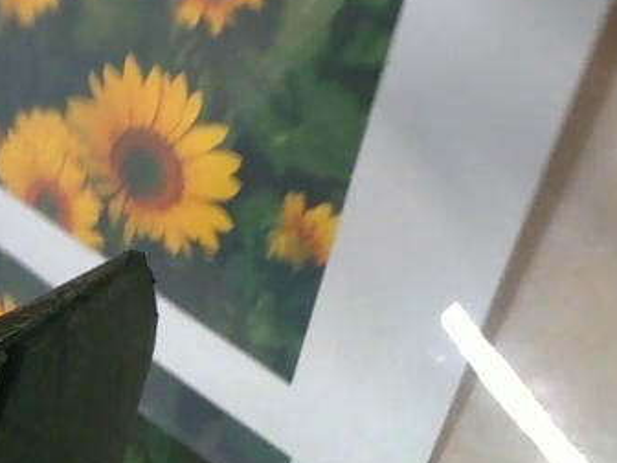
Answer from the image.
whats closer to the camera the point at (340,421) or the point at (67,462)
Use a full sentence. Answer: Of the point at (340,421) and the point at (67,462), the shallower in depth is the point at (67,462).
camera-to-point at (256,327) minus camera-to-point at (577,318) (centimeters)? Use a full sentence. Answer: The extra depth of the point at (256,327) over the point at (577,318) is 7 cm.
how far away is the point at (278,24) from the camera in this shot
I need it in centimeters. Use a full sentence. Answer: The point at (278,24) has a depth from the camera of 23 cm.
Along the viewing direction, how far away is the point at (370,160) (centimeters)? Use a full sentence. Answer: The image puts the point at (370,160) at a depth of 22 cm.
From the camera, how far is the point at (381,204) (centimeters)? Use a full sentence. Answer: Judging by eye, the point at (381,204) is 22 cm from the camera.
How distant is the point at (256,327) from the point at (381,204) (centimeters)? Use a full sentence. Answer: The straight-line distance between the point at (381,204) and the point at (256,327) is 7 cm.
